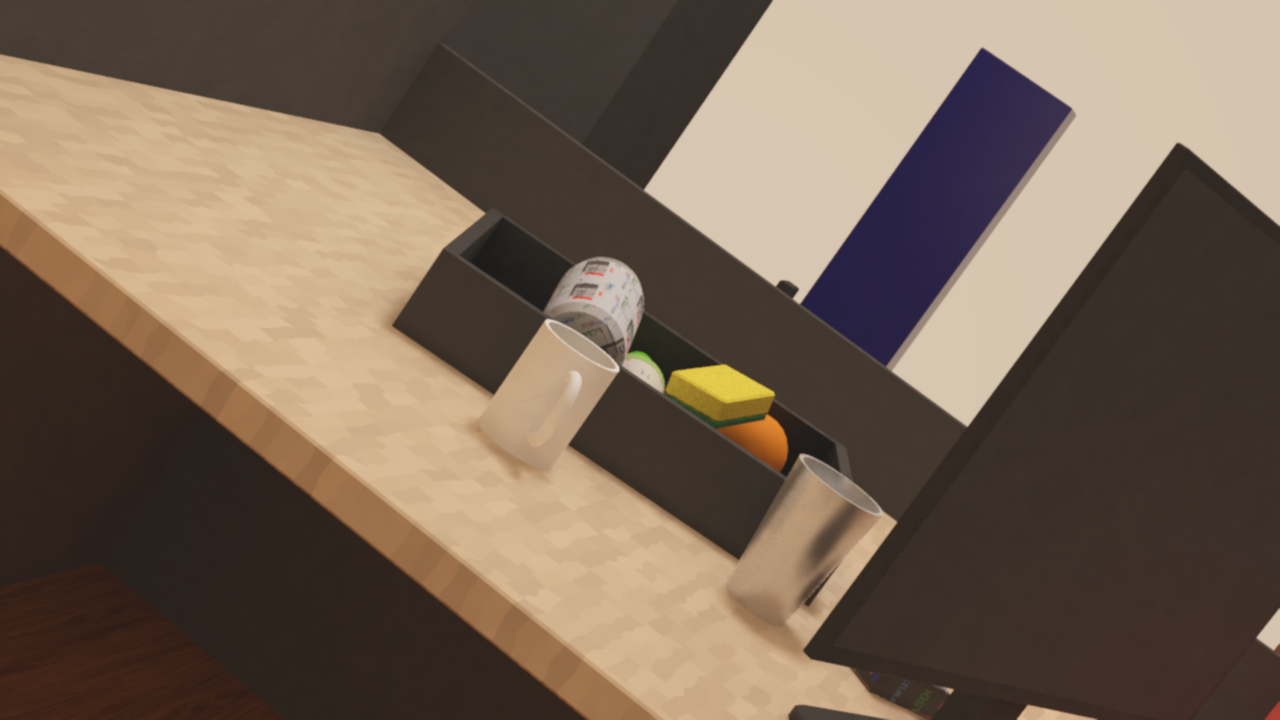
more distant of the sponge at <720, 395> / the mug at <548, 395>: sponge
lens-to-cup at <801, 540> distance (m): 1.45
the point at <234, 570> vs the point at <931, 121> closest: point at <234, 570>
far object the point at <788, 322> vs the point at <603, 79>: point at <603, 79>
